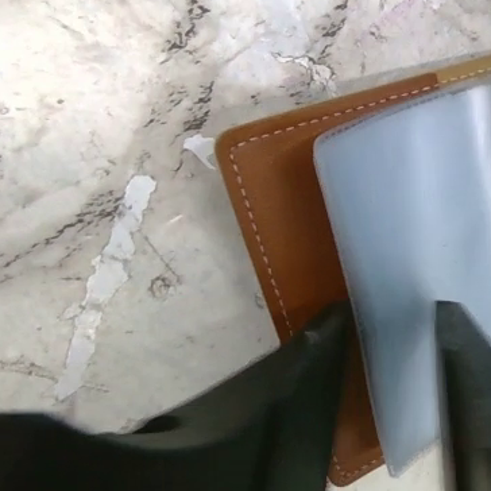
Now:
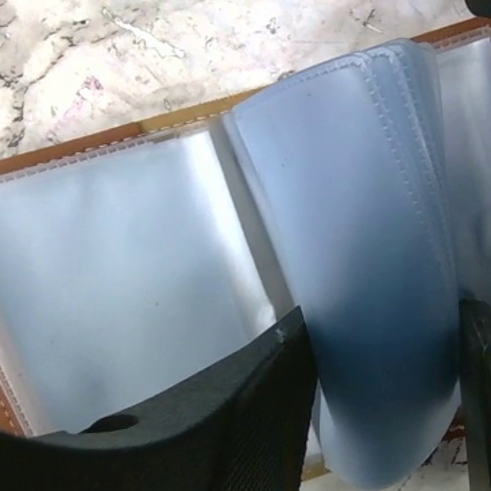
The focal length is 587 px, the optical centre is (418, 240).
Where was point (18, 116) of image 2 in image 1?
[341, 4]
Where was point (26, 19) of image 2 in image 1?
out of view
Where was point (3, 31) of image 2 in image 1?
out of view
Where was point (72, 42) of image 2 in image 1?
out of view
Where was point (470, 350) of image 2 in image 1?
on the gripper
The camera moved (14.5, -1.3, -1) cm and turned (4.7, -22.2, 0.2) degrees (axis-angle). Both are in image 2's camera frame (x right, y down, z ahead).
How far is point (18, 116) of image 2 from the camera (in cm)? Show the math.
Same point in image 1: (341, 4)
Lens distortion: too large to triangulate
Estimated depth ~ 15.5 cm
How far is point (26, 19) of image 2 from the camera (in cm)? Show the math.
Same point in image 1: out of view, so can't triangulate
Estimated depth ~ 15.0 cm
